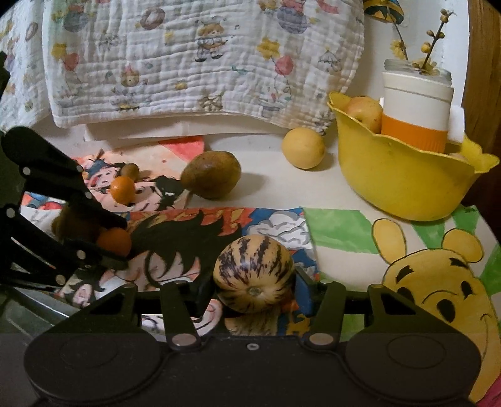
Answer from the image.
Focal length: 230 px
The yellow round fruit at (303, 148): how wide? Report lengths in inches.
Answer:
Close to 2.3 in.
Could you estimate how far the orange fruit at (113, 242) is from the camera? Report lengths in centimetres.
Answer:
The depth is 17.1 cm.
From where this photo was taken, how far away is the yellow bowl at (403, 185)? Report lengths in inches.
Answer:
7.2 in.
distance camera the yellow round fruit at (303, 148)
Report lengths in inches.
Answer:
Somewhere near 11.3 in.
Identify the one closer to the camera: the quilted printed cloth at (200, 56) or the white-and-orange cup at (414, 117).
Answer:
I'd say the white-and-orange cup.
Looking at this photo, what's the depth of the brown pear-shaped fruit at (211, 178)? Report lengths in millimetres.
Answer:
About 233 mm from the camera.
